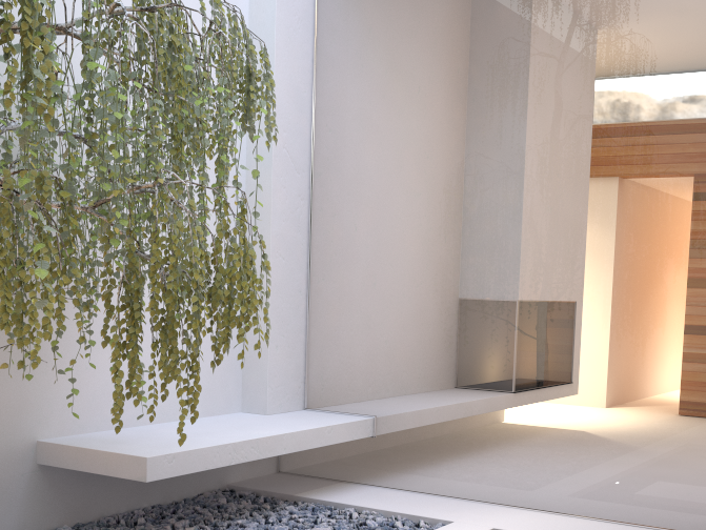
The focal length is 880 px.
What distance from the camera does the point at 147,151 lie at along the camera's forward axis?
121 inches

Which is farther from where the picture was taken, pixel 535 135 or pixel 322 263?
pixel 322 263

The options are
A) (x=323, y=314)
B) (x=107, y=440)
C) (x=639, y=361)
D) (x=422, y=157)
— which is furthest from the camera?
(x=323, y=314)

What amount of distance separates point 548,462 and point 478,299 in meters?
0.91

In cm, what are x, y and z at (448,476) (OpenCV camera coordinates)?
(49, 111, 459)

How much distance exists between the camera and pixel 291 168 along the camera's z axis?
5.14m

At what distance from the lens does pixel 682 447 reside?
3.79 m

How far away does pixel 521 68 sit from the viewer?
444 centimetres

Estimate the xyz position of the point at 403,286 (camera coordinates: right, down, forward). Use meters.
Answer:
(0.26, 0.11, 4.82)

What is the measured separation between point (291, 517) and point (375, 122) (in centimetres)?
211

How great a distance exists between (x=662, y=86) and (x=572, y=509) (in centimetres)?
204

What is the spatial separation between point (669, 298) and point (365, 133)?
1966 mm

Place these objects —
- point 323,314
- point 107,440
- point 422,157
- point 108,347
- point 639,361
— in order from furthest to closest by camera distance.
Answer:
point 323,314 → point 422,157 → point 108,347 → point 107,440 → point 639,361

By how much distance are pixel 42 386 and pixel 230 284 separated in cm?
173

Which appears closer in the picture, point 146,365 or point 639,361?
point 639,361

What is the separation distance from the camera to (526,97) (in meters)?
4.41

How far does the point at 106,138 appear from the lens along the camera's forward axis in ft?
9.09

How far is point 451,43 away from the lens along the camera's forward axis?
4.70m

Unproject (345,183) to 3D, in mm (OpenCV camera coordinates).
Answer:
(-42, -440, 5098)

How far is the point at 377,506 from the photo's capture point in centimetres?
444

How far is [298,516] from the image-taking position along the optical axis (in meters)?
4.33

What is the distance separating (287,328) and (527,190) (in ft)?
5.17

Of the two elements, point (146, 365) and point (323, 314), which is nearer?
point (146, 365)
